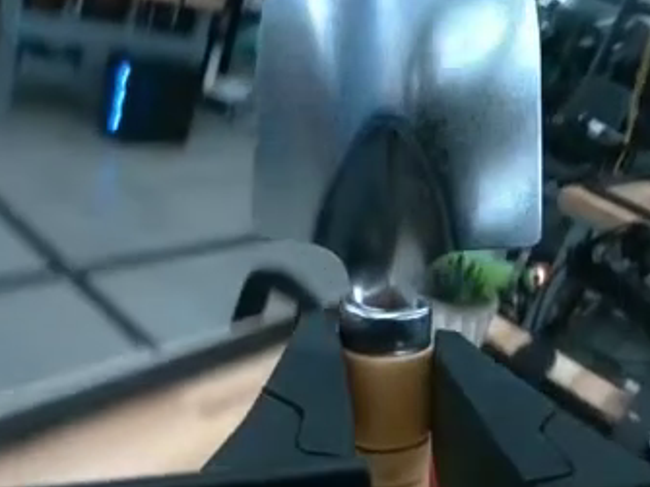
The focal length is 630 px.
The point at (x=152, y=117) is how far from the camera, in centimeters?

It's 352.7 cm away.

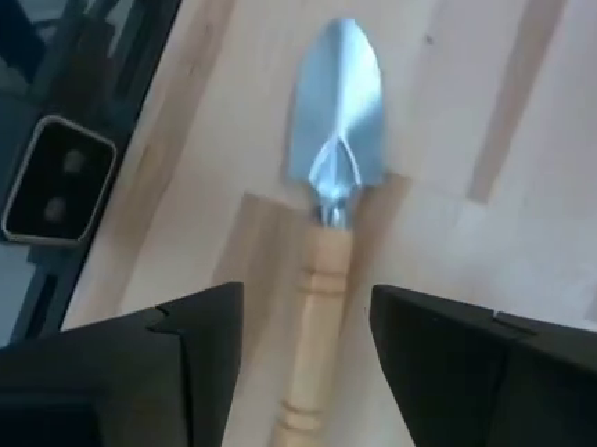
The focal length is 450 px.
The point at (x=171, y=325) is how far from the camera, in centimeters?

It's 6.8 cm away.

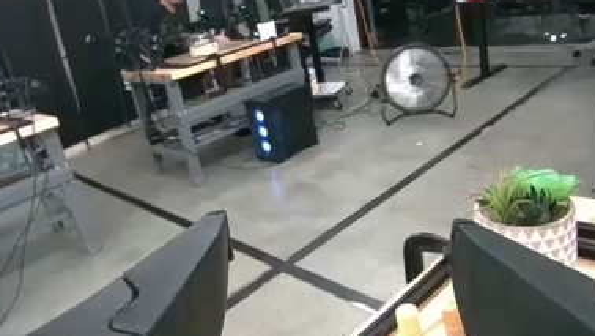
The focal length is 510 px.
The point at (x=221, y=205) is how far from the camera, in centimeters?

It's 330.7 cm away.

